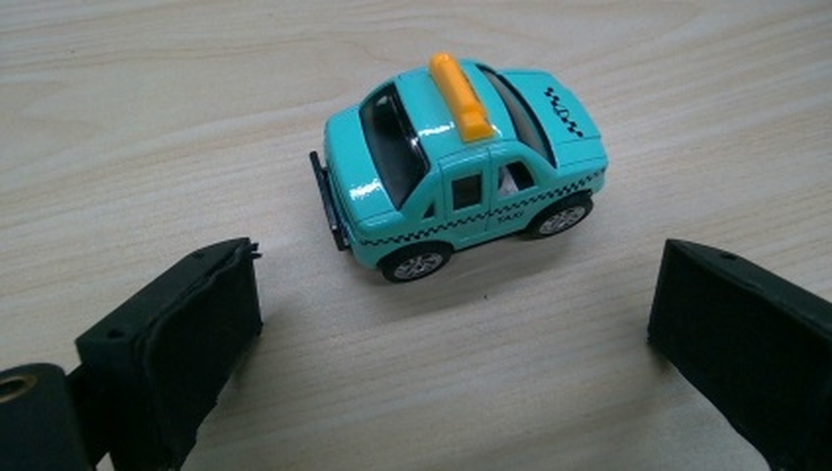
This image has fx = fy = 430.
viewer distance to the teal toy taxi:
0.081 meters
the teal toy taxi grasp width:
0.040 meters
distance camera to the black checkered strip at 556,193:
0.095 meters
